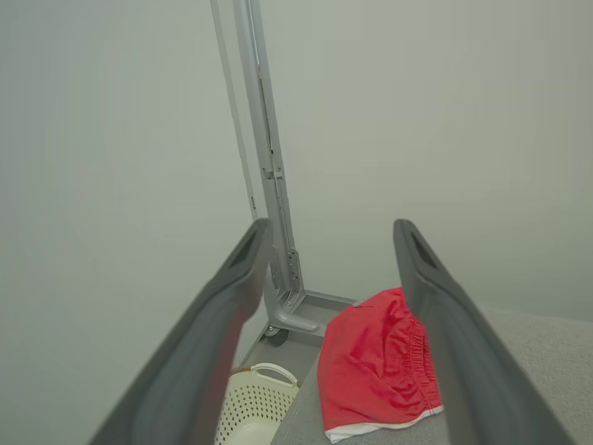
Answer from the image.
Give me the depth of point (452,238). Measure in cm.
Maybe 72.1cm.
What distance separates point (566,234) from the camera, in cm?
About 59.7cm.
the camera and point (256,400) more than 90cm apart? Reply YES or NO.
NO
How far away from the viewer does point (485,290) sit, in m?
I'd estimate 0.735m.
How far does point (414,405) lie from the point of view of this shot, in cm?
About 32.8cm.
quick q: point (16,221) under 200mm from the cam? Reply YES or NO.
NO
